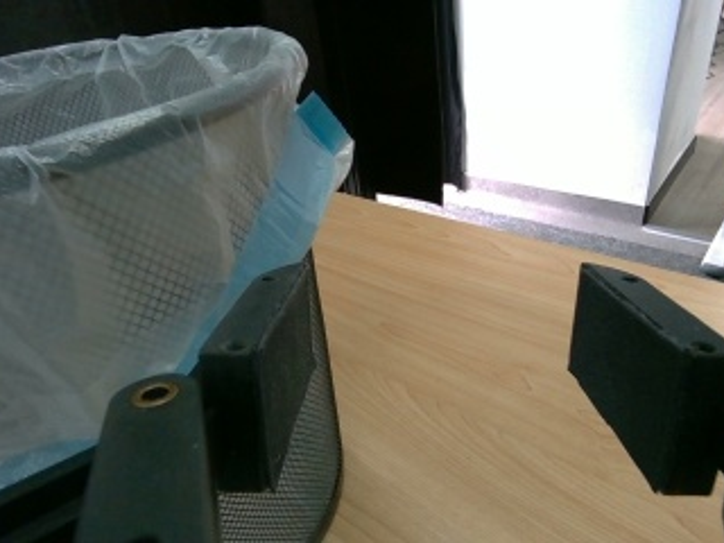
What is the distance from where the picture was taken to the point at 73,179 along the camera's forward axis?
12.8 cm

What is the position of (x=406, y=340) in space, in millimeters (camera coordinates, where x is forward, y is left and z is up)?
(445, -41, -63)

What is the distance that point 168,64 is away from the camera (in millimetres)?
292

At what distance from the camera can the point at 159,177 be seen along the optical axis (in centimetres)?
14.2

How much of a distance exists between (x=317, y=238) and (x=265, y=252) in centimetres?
45.3

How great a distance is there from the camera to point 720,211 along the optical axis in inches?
65.02

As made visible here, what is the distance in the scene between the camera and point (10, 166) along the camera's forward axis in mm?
119

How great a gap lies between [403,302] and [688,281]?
27.7 centimetres

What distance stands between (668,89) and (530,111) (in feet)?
1.46

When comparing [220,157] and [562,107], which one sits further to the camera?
[562,107]

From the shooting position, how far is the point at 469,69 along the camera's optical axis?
1803 millimetres

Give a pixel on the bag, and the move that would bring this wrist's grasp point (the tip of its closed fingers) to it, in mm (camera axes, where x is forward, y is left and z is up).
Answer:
(59, 227), offset (19, 94, 18)

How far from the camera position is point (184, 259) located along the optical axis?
0.16 meters

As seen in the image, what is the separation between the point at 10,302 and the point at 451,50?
1.82 m

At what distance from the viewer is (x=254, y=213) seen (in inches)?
7.04

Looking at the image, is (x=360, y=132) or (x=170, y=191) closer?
(x=170, y=191)

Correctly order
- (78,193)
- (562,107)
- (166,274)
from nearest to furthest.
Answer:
(78,193), (166,274), (562,107)

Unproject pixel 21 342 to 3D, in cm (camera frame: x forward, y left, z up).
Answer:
(13.5, 8.9, -1.9)
